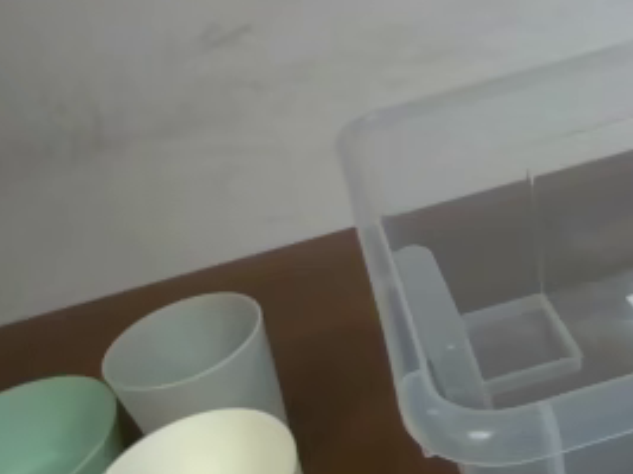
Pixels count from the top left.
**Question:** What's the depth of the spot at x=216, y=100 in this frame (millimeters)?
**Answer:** 608 mm

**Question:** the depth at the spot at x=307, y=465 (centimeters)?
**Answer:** 39.5 cm

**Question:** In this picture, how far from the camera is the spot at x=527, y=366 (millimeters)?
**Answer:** 398 mm

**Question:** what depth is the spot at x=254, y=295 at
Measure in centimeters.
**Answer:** 58.9 cm

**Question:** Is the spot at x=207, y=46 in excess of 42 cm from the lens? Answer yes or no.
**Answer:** yes

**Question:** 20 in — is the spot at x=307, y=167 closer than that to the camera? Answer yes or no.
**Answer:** no

